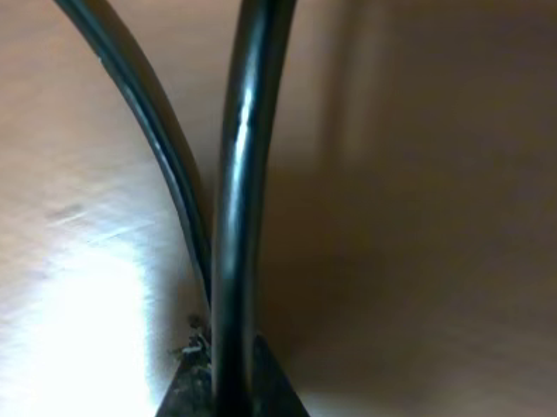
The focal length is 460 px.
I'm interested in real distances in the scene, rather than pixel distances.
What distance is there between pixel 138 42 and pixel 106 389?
7.4 cm

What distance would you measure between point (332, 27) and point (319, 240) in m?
0.041

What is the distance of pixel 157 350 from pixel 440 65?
80mm

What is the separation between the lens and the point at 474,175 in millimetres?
93

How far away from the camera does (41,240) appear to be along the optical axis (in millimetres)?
91

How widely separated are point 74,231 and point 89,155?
1.6 cm

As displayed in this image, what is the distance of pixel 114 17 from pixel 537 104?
0.081m

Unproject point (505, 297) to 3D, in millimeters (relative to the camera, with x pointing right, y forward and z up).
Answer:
(44, 96, -18)

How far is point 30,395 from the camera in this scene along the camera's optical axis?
9.6cm

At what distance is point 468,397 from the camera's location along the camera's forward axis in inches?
3.88

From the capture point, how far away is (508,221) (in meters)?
0.094

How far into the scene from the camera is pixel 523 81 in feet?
0.297

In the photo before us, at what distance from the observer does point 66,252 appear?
92 millimetres

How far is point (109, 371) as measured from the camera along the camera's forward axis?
0.313 feet

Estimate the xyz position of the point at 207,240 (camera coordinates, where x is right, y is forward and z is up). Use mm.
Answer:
(-14, 90, -6)

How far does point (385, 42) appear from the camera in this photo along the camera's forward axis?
8.9 centimetres

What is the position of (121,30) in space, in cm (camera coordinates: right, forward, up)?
(-3.0, 8.5, 3.4)

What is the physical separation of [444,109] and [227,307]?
55 mm
